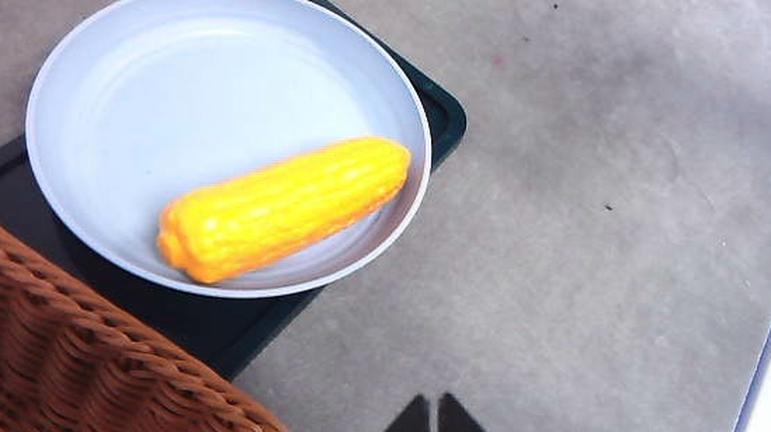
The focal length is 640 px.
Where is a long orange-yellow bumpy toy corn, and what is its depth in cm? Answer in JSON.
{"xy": [225, 229], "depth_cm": 29.9}
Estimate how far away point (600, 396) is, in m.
0.36
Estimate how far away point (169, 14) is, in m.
0.37
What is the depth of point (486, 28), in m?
0.49
